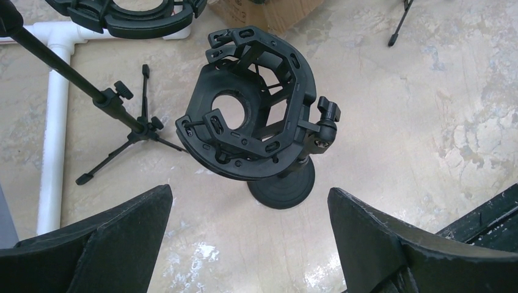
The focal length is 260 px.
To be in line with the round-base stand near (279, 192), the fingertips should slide 3.4 cm right.
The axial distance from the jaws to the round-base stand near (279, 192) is 14.3 cm.
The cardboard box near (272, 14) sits 30.8 cm from the gripper's fingertips.
